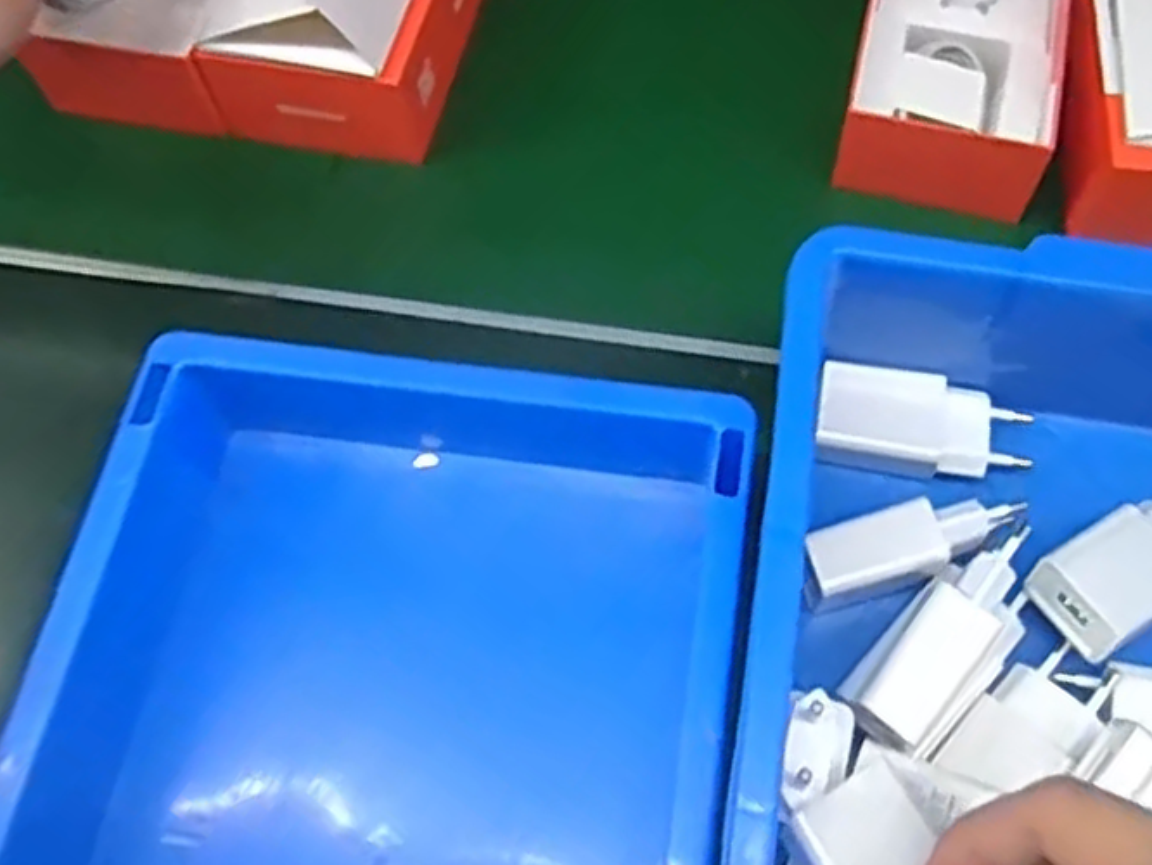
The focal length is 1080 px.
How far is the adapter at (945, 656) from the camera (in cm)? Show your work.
Endpoints: (1030, 529), (861, 729)
Real size ~ 8.4 cm
Size in pixels = sqrt((1030 - 861)**2 + (729 - 529)**2) = 262 px
Distance from the camera = focal length * real size / size in pixels = 1080 * 8.4 / 262 = 34.6 cm
